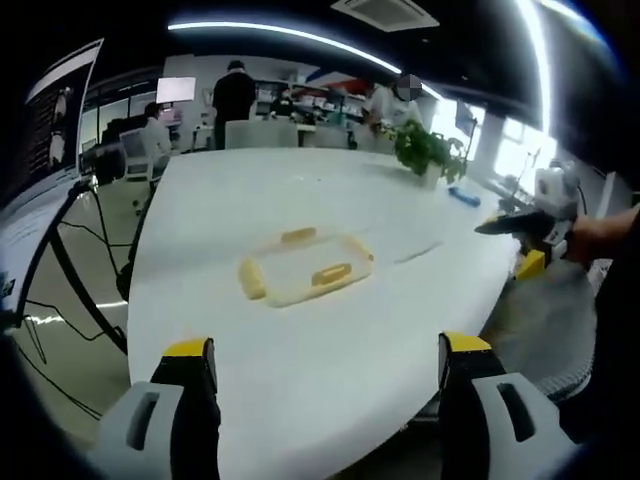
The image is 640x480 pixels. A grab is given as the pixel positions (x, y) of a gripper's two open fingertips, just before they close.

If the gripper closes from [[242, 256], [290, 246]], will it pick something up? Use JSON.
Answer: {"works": false, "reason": "finger_hits_object"}

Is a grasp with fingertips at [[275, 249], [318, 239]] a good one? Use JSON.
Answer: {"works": true}

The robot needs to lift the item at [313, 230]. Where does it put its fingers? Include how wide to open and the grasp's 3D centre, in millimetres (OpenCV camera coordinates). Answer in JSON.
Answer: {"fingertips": [[272, 248], [321, 240]], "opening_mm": 87, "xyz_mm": [-46, 7, 347]}

